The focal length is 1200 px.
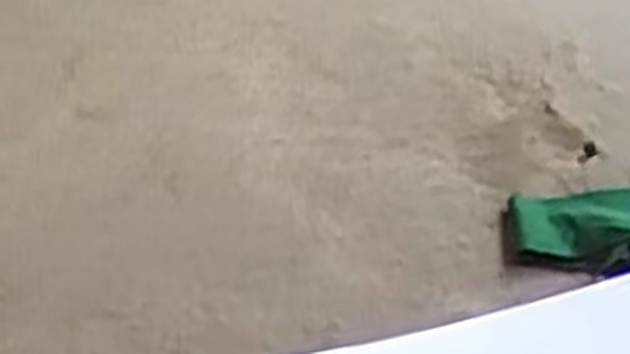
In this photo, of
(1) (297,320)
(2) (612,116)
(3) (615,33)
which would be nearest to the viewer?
(1) (297,320)

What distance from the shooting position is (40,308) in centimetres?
84.3

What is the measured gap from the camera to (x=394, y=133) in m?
1.05

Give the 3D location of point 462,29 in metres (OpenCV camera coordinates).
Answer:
(0.146, -0.146, 1.180)

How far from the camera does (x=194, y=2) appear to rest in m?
1.19

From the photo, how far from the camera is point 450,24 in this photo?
1188mm

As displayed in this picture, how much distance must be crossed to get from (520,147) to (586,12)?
0.835 feet

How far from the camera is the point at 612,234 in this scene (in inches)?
35.97

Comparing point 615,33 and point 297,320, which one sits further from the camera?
point 615,33

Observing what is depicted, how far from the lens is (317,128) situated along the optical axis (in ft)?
3.43

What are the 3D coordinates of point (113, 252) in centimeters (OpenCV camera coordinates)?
(-14.8, 5.5, 89.4)

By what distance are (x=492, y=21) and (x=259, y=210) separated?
38.0cm

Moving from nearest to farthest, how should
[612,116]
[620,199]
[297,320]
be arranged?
[297,320]
[620,199]
[612,116]

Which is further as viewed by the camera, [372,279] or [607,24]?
[607,24]

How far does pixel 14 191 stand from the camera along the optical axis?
949 mm

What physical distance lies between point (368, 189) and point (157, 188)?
16.9 cm

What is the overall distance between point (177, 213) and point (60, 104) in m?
0.18

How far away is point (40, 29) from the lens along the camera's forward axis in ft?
3.75

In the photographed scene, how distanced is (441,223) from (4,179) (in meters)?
0.34

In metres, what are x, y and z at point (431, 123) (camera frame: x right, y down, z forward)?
(0.104, -0.048, 1.062)

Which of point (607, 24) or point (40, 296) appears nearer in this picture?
point (40, 296)

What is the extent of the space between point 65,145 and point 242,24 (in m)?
0.25

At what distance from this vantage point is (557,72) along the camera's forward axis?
3.705 feet
